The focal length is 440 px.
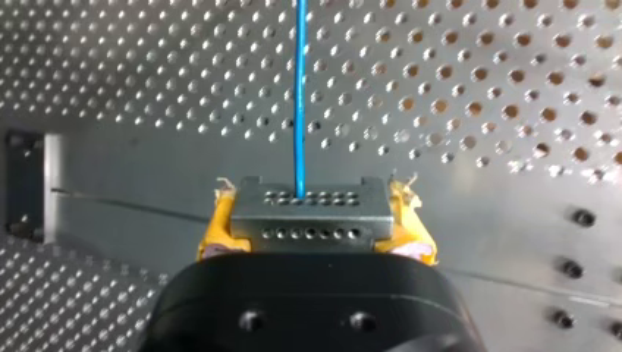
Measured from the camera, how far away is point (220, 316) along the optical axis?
7.4 centimetres

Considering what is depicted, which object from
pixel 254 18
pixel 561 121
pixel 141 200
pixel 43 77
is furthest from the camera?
pixel 43 77

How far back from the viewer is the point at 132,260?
1.224ft

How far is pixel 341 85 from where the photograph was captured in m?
0.292

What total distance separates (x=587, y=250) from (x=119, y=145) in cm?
34.3

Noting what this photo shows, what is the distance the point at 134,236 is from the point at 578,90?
1.103ft

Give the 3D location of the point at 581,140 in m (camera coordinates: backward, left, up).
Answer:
(-0.246, -0.152, 0.023)

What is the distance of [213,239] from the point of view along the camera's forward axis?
0.387 ft

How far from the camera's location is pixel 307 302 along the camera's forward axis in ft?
0.250

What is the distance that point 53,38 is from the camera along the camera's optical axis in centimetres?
37.6

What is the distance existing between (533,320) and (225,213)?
0.736 ft

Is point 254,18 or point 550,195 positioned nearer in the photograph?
point 550,195

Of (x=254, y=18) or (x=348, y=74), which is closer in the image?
(x=348, y=74)

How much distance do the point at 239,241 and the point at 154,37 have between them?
274 millimetres

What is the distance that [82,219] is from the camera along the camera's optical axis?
0.389m

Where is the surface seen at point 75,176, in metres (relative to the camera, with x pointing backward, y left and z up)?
(-0.387, 0.205, 0.004)

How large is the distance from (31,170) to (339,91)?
29.5cm

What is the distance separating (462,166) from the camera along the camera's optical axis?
270 mm

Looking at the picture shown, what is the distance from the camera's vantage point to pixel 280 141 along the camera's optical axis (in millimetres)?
312

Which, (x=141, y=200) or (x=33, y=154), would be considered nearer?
(x=141, y=200)

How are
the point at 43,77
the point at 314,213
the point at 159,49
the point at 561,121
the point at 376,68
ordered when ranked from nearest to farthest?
the point at 314,213, the point at 561,121, the point at 376,68, the point at 159,49, the point at 43,77

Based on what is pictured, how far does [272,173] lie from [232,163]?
0.033 m

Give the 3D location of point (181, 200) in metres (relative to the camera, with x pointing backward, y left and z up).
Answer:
(-0.349, 0.102, -0.015)
